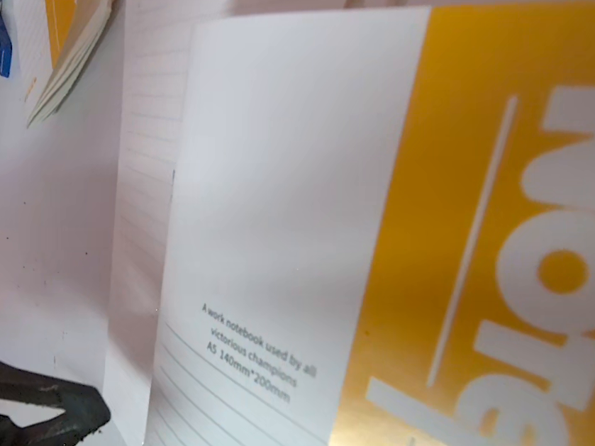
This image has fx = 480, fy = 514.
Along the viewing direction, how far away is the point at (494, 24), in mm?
101mm
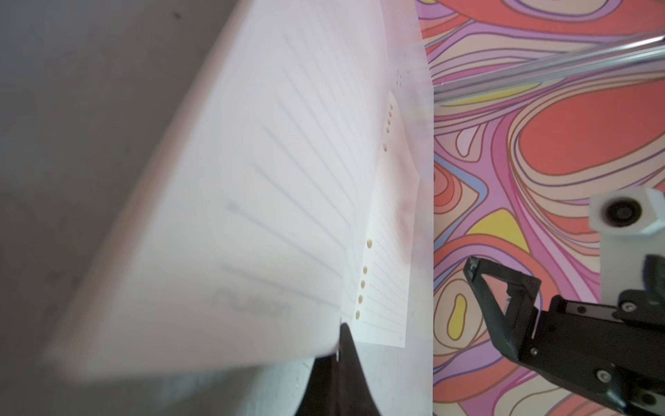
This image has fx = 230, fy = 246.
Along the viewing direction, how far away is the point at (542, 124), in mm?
511mm
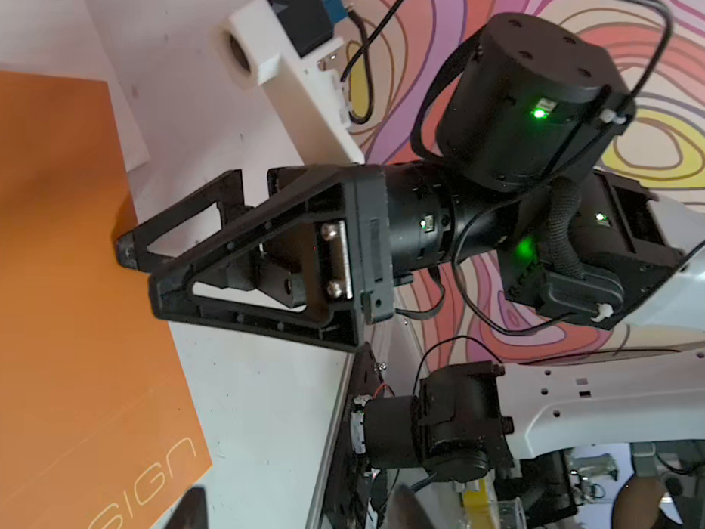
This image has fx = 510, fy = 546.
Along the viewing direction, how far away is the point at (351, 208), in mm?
188mm
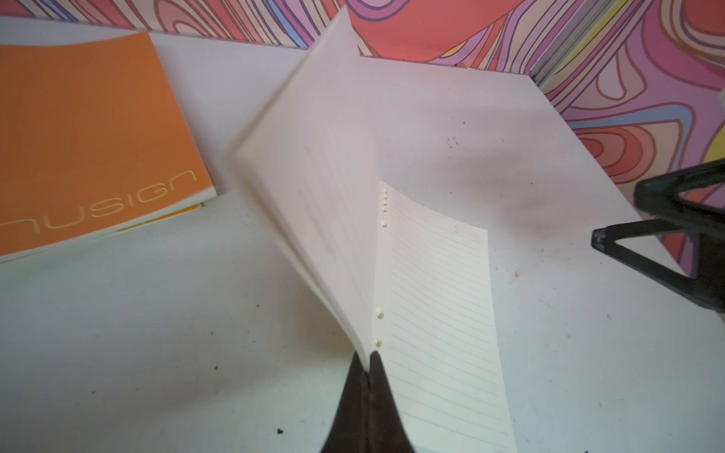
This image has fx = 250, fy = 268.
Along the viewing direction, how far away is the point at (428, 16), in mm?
442mm
